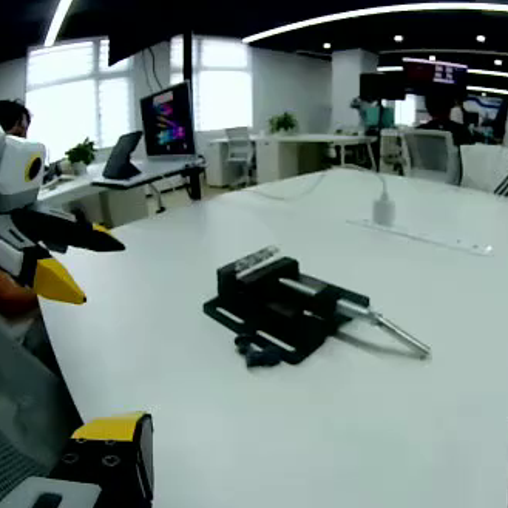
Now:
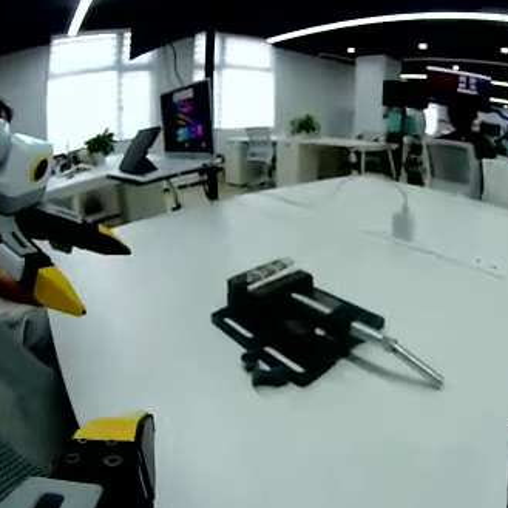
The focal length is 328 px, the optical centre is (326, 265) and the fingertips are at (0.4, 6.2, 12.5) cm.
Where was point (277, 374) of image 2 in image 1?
[270, 354]
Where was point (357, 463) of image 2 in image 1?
[351, 433]
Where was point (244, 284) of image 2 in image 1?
[233, 273]
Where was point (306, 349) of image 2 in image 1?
[296, 330]
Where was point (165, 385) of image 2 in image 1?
[161, 373]
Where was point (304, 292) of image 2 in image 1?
[291, 277]
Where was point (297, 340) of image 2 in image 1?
[286, 322]
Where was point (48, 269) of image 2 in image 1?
[47, 260]
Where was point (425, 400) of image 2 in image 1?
[413, 372]
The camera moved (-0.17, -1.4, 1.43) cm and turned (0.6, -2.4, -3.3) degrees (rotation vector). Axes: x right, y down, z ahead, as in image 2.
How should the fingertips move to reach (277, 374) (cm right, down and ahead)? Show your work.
In image 1: (270, 354)
Lens distortion: too large to triangulate
Estimated depth ≈ 27.6 cm
Right of the camera ≈ -4.3 cm
Down from the camera ≈ 9.6 cm
From the fingertips = (right, down, depth) - fingertips = (-4.3, 9.6, 27.6) - (0.4, 6.2, 12.5) = (-4.7, 3.4, 15.1) cm
Would the fingertips close on that exact spot? no
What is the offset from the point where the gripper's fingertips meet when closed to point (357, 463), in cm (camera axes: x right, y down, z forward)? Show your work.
In image 1: (351, 433)
Lens distortion: too large to triangulate
Estimated depth ≈ 20.1 cm
Right of the camera ≈ 2.2 cm
Down from the camera ≈ 14.0 cm
From the fingertips = (right, down, depth) - fingertips = (2.2, 14.0, 20.1) - (0.4, 6.2, 12.5) = (1.8, 7.8, 7.6) cm
Would the fingertips close on that exact spot? no
